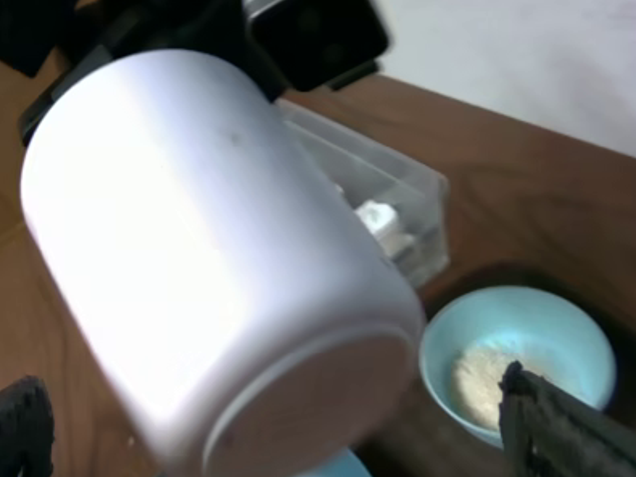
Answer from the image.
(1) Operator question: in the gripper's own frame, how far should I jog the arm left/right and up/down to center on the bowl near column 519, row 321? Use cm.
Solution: 19.2 cm right and 15.9 cm down
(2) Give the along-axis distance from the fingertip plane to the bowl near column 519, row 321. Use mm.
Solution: About 261 mm
